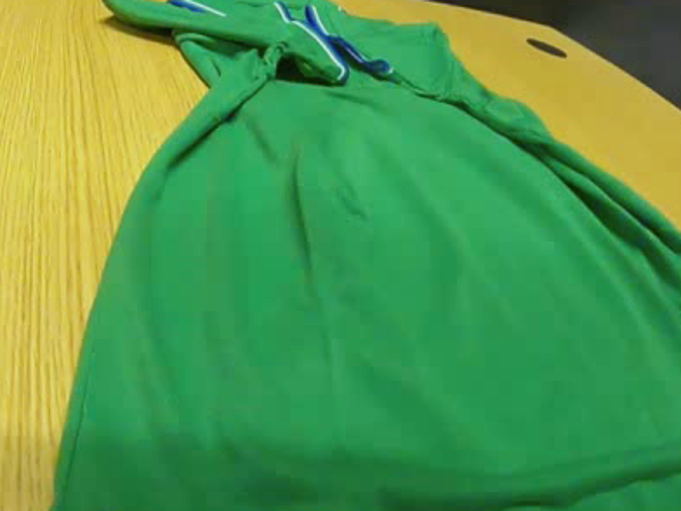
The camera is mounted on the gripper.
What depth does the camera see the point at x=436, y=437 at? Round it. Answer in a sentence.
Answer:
The point at x=436, y=437 is at a depth of 6 in.
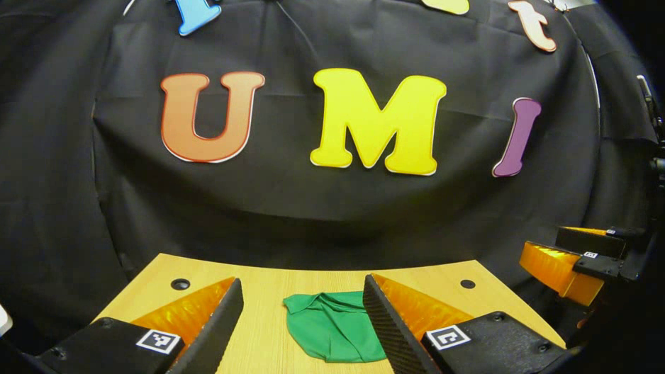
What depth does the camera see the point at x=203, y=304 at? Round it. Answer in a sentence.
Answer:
The point at x=203, y=304 is at a depth of 4 in.
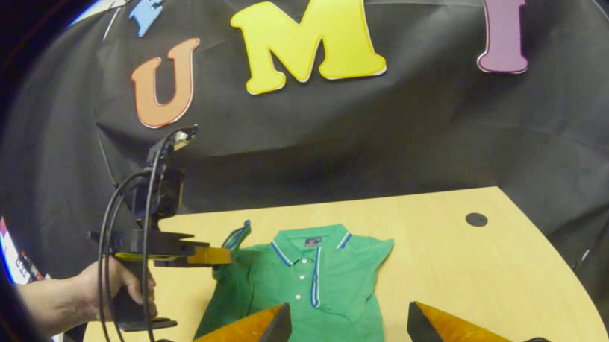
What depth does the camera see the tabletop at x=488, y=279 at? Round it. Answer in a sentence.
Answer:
The tabletop at x=488, y=279 is at a depth of 11 in.
